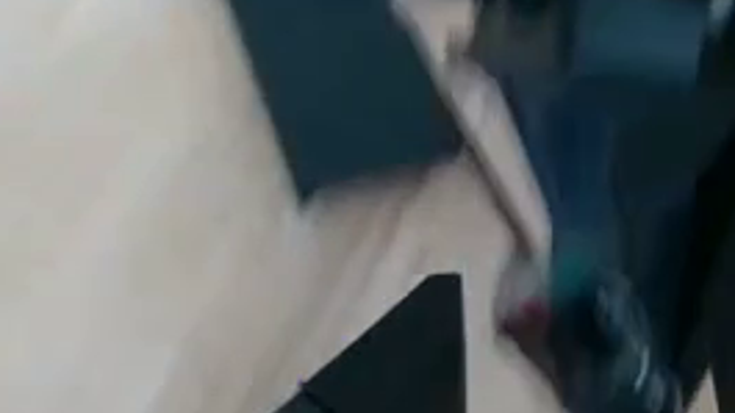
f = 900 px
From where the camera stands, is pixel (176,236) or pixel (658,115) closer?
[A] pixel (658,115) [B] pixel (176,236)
[A]
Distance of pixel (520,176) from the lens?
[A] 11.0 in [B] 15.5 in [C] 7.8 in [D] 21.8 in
[A]
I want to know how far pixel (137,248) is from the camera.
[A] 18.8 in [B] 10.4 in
[B]
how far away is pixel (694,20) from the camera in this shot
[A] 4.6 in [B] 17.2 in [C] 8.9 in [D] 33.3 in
[A]
